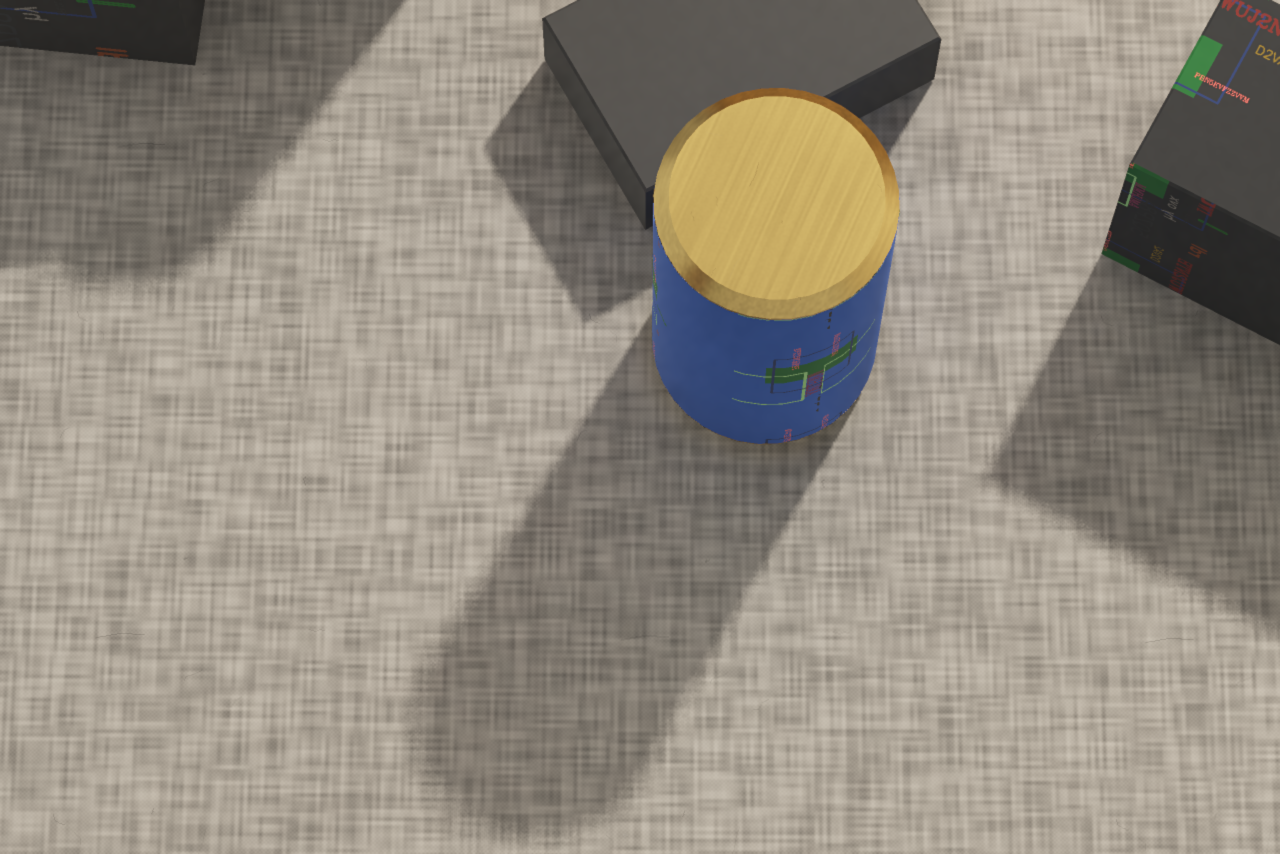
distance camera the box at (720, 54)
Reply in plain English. The box at (720, 54) sits 122 centimeters from the camera.
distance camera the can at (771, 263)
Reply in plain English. The can at (771, 263) sits 111 centimeters from the camera.
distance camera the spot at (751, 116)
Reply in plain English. The spot at (751, 116) sits 112 centimeters from the camera.
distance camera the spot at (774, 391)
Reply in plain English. The spot at (774, 391) sits 117 centimeters from the camera.
